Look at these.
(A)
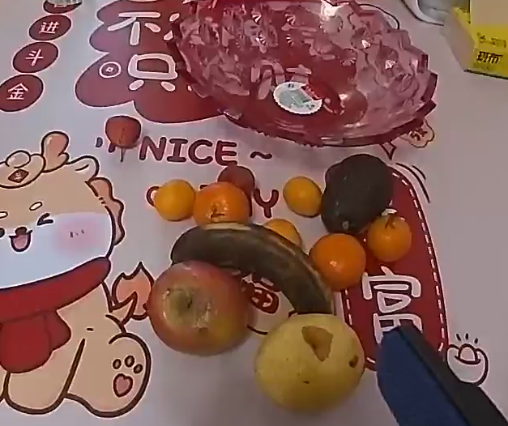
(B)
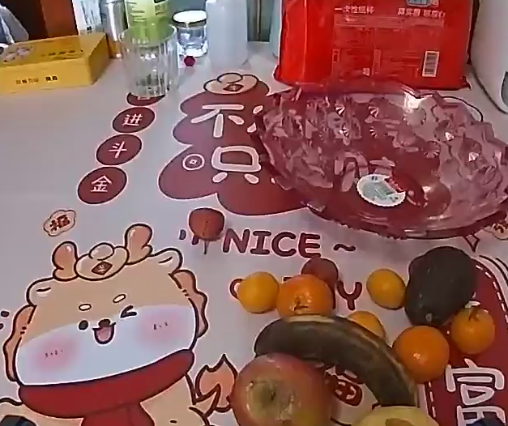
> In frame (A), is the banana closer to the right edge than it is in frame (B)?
No
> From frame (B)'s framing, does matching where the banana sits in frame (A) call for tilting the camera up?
No
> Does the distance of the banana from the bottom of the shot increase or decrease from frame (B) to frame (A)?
Increase
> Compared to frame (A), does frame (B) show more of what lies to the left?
Yes
